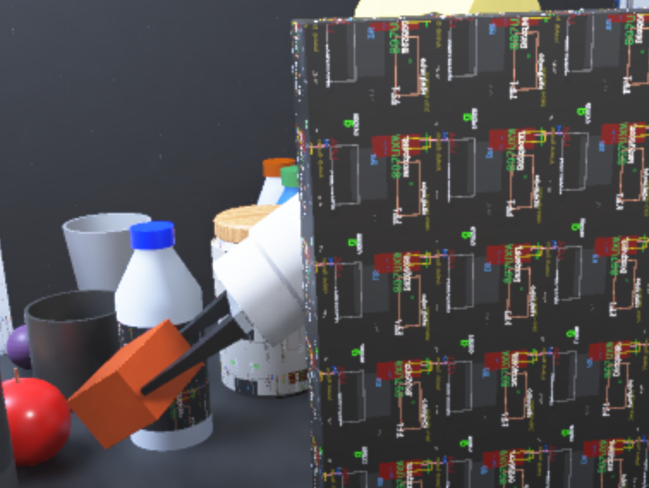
Query: What's the depth to point (330,368)? Roughly is fine. Say it as you would aloud.
Result: Forty-seven centimetres
Query: nearer the camera? the block at (122,384) or point (88,322)
Result: The block at (122,384)
Query: How far is the box at (491,289) from me, looking through this camera? Roughly is fine. Say it as you would aloud.
Result: Forty-seven centimetres
Query: What distance separates point (493,292) from the camera? Roughly is fine. Say it as you would aloud.
Result: Forty-seven centimetres
Query: Checking: how far is point (198,382) from my camera right now? Roughly is fine. Say it as you would aloud.
Result: Sixty-nine centimetres
Query: What's the camera depth reading for point (551,140)? Roughly is fine. Say it as you would aloud.
Result: Forty-six centimetres
Query: is point (608,351) further away than 85 centimetres from cam
Result: No
Query: Point (534,416) — depth? Roughly is fine. Say it as you would aloud.
Result: Forty-nine centimetres
